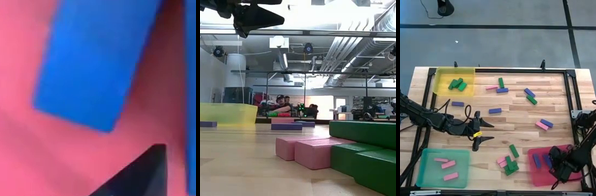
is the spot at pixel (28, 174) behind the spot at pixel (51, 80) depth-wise Yes.
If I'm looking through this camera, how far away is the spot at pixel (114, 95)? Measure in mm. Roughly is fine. 100 mm.
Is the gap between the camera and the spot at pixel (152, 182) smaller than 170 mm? Yes.
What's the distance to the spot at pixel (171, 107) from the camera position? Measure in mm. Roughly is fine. 113 mm.
